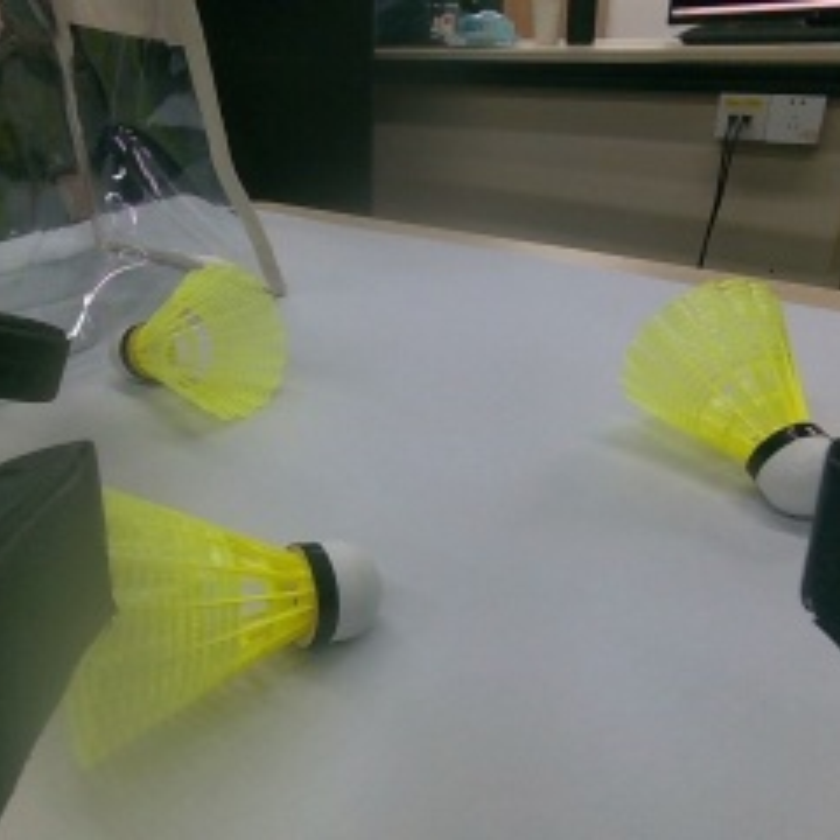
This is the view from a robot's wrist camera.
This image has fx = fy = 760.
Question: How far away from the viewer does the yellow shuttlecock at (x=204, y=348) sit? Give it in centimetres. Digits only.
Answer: 32.0

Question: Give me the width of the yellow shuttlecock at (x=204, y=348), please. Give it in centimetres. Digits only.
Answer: 5.7

